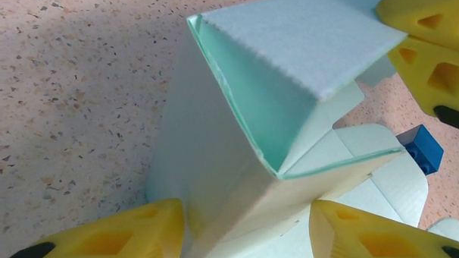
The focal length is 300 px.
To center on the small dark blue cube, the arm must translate right.
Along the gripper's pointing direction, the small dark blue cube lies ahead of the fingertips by 14.5cm.
